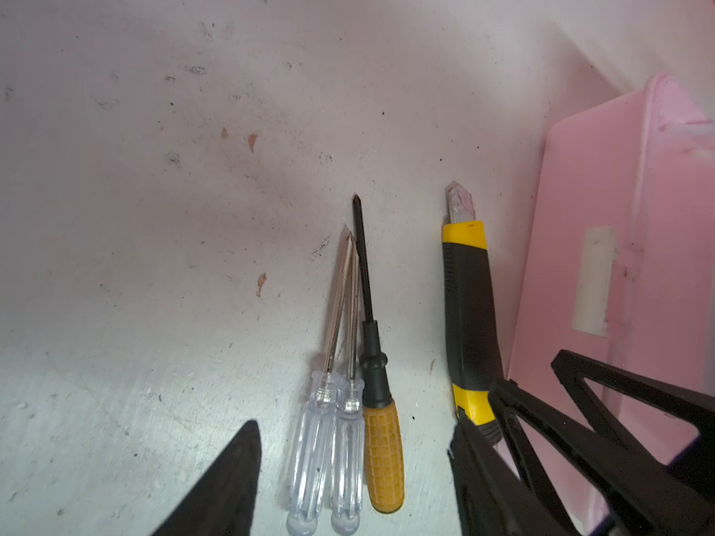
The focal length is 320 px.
From this vantage point, how far off is pixel x=656, y=516?
Answer: ~99 mm
How far into the scene is pixel x=574, y=136, counting from the camera?
Answer: ~232 mm
Which is further into the scene, the orange-handled screwdriver at x=383, y=459 or pixel x=487, y=156?
Answer: Pixel x=487, y=156
Can you estimate how far pixel x=428, y=411 is from the orange-handled screwdriver at x=383, y=459?
Answer: ~51 mm
camera to pixel x=654, y=402 distance pls
Answer: ~152 mm
Need depth of pixel x=78, y=116 from the camera.
Answer: ~122 mm
